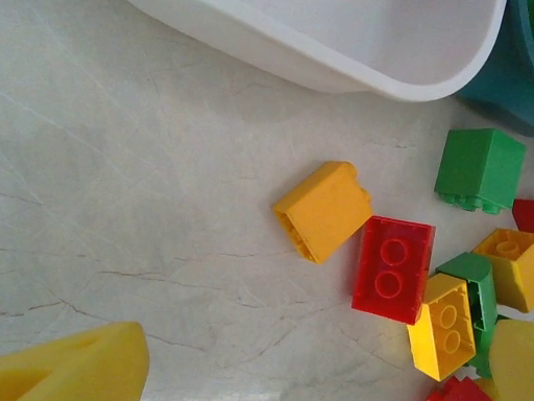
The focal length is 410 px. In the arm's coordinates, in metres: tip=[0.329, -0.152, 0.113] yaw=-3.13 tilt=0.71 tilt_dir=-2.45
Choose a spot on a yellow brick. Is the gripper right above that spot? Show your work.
Yellow brick: pixel (322, 209)
Going straight down, the gripper lands at: (193, 267)
Gap right in the picture ~ 0.053 m
Gap up in the picture ~ 0.022 m
Picture right, in the arm's axes = (cos(yaw), sin(yaw)) = (cos(-3.13), sin(-3.13)) = (-1.000, -0.012)
Picture up, in the arm's axes = (-sin(yaw), cos(yaw)) = (0.012, -1.000)
Move = gap right * picture right + gap up * picture up = 0.053 * (-1.000, -0.012) + 0.022 * (0.012, -1.000) = (-0.053, -0.023) m
Goal = tip + move = (0.329, -0.152) + (-0.053, -0.023) = (0.276, -0.175) m
Length of the move = sqrt((-0.053)**2 + (-0.023)**2) = 0.058 m
Lined up (within 0.02 m)? 0.058 >= 0.02, so no
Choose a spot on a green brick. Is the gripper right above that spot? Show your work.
Green brick: pixel (480, 168)
Going straight down, the gripper lands at: (193, 267)
Gap right in the picture ~ 0.144 m
Gap up in the picture ~ 0.041 m
Picture right, in the arm's axes = (cos(yaw), sin(yaw)) = (cos(-3.13), sin(-3.13)) = (-1.000, -0.012)
Picture up, in the arm's axes = (-sin(yaw), cos(yaw)) = (0.012, -1.000)
Move = gap right * picture right + gap up * picture up = 0.144 * (-1.000, -0.012) + 0.041 * (0.012, -1.000) = (-0.144, -0.043) m
Goal = tip + move = (0.329, -0.152) + (-0.144, -0.043) = (0.185, -0.195) m
Length of the move = sqrt((-0.144)**2 + (-0.043)**2) = 0.150 m
Lined up (within 0.02 m)? 0.150 >= 0.02, so no
